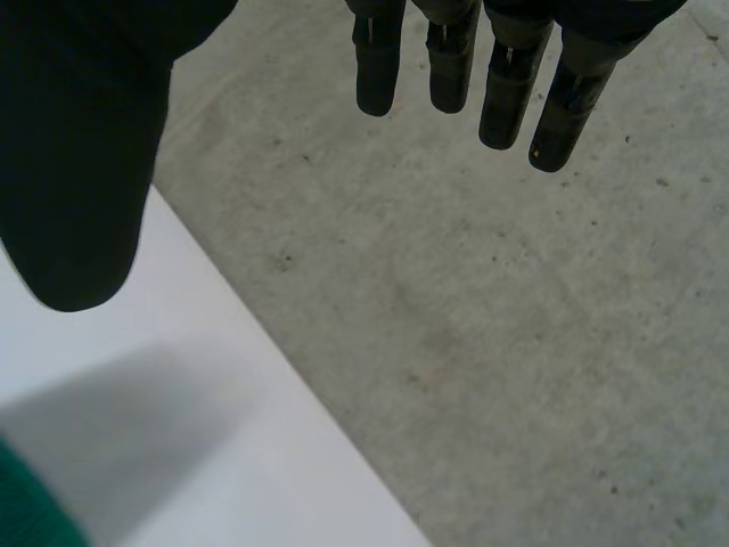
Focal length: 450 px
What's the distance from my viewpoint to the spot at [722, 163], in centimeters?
I'd estimate 45.3 cm.
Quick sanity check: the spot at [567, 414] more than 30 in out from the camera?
No.
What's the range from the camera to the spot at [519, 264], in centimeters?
Around 49.2 cm.
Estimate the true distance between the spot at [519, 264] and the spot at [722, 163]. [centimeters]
I get 22.4 cm.
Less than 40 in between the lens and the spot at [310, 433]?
Yes.
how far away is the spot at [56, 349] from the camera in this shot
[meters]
I'd say 0.288 m.
